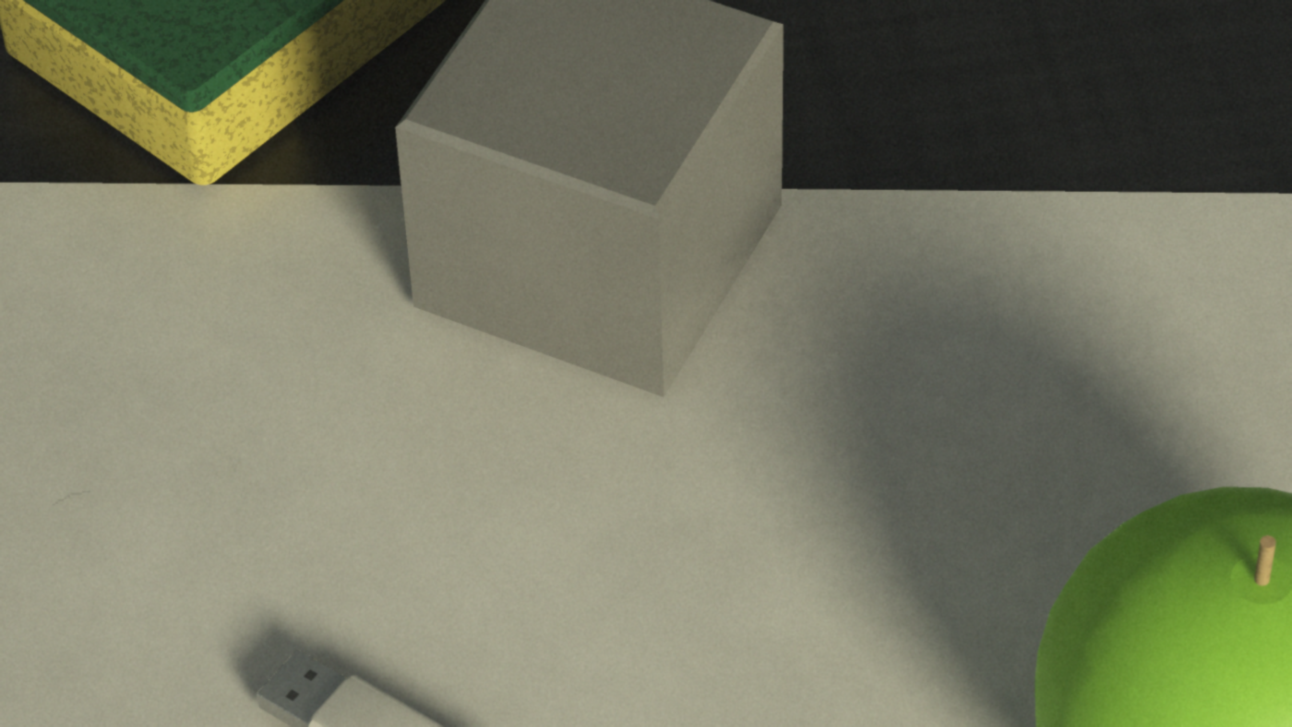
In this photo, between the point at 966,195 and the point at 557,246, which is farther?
the point at 966,195

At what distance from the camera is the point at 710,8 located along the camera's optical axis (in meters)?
0.749

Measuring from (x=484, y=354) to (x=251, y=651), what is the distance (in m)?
0.080

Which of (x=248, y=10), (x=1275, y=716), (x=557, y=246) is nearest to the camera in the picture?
(x=1275, y=716)

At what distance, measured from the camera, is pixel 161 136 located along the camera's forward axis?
2.595ft

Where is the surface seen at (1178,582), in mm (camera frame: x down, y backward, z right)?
(36, -651, 87)

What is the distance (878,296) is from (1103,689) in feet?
0.468

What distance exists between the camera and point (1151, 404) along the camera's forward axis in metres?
0.755

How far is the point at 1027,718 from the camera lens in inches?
27.97

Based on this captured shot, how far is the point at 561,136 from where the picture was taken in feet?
2.393

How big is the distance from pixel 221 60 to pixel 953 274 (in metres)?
0.149

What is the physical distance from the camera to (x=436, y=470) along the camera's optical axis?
74.9cm

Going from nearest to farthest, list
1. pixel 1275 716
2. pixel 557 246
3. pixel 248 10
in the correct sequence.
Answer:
pixel 1275 716 < pixel 557 246 < pixel 248 10

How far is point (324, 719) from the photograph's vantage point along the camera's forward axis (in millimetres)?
704

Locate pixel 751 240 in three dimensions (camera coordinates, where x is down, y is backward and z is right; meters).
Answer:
(-0.024, -0.776, 0.021)

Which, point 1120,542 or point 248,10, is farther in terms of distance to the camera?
point 248,10

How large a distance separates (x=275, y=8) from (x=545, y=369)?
9.2 centimetres

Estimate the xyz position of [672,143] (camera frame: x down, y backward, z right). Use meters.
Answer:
(-0.040, -0.728, 0.005)

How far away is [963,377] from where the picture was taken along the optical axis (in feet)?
2.495

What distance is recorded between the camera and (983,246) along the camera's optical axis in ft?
2.564

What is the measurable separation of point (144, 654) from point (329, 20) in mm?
144

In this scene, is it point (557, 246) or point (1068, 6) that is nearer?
point (557, 246)

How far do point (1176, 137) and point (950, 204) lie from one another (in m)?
0.049
